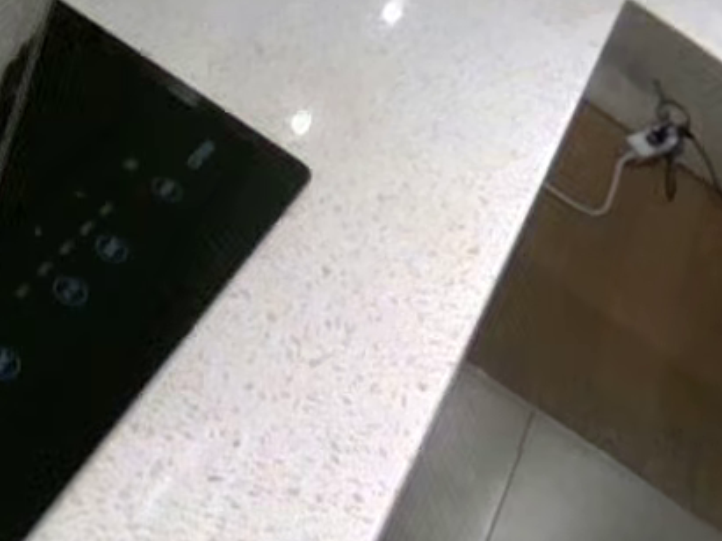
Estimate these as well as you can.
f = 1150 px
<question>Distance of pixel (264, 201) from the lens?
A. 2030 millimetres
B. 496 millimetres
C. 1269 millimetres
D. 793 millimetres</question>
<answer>B</answer>
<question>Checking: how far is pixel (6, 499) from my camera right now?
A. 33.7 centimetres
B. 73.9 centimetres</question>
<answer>A</answer>
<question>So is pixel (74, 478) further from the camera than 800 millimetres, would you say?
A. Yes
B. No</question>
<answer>B</answer>
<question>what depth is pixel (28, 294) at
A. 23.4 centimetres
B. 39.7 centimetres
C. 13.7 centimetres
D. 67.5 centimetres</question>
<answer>B</answer>
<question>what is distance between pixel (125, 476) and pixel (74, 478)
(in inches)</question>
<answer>0.7 inches</answer>
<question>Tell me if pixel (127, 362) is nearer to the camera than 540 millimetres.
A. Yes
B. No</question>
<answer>A</answer>
